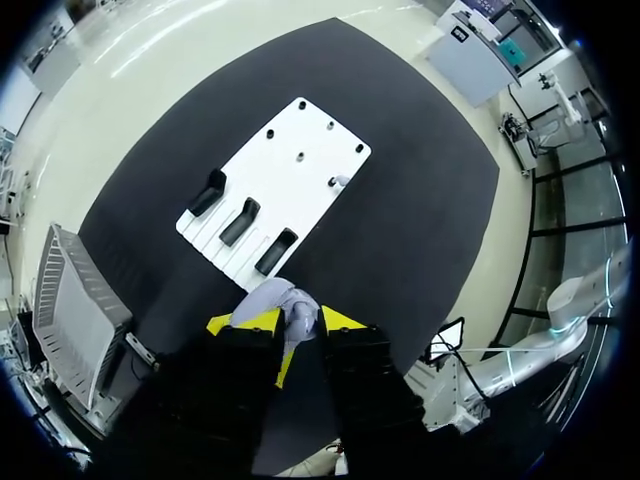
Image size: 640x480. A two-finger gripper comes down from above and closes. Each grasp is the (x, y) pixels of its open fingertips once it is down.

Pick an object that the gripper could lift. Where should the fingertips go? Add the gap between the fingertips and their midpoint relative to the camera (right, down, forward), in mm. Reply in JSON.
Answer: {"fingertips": [[200, 188], [223, 207]], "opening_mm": 47, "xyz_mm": [-135, -50, 272]}

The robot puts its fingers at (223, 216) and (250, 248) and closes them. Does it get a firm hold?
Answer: Yes

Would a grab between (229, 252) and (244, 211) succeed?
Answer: No

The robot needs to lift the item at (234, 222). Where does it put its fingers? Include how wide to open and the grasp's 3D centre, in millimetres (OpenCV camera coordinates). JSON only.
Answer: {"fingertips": [[230, 215], [254, 234]], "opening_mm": 43, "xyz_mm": [-89, -12, 278]}

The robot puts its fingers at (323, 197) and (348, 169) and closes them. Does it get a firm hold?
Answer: Yes

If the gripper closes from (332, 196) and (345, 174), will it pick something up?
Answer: Yes

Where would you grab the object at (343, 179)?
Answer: [[319, 173], [352, 193]]

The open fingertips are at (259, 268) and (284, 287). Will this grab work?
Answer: No

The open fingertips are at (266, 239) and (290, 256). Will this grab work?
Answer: Yes

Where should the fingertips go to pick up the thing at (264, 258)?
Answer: [[263, 242], [287, 262]]

